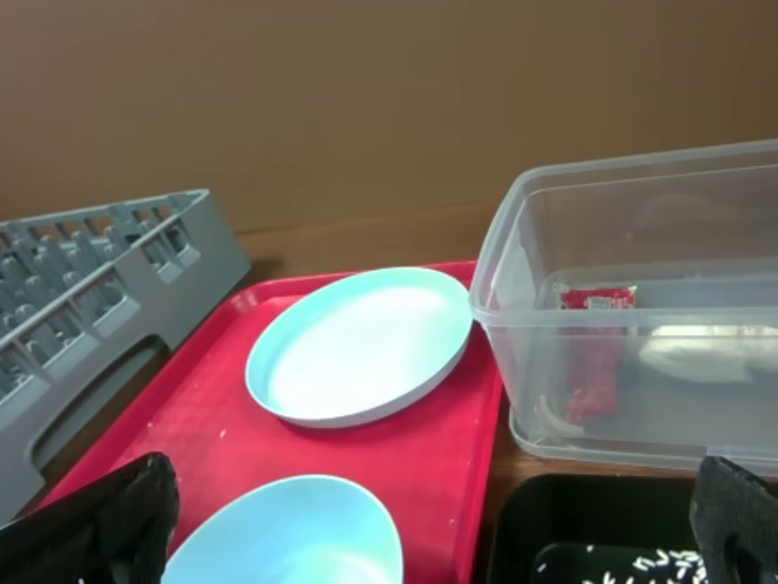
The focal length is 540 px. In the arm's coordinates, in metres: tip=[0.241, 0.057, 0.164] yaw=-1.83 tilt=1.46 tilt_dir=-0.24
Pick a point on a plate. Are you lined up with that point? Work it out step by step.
Plate: pixel (360, 349)
Going straight down, the gripper lands: below the picture
Error right in the picture ≈ -0.101 m
Error up in the picture ≈ 0.277 m
Picture right, in the arm's axes = (cos(yaw), sin(yaw)) = (cos(-1.83), sin(-1.83)) = (-0.256, -0.967)
Picture up, in the arm's axes = (-sin(yaw), cos(yaw)) = (0.967, -0.256)
Move = error right × picture right + error up × picture up = -0.101 × (-0.256, -0.967) + 0.277 × (0.967, -0.256) = (0.294, 0.027) m
Target = tip + move = (0.241, 0.057) + (0.294, 0.027) = (0.535, 0.084) m
Length of the move = √(0.294² + 0.027²) = 0.295 m
Lined up (within 0.02 m)? 0.295 ≥ 0.02, so no
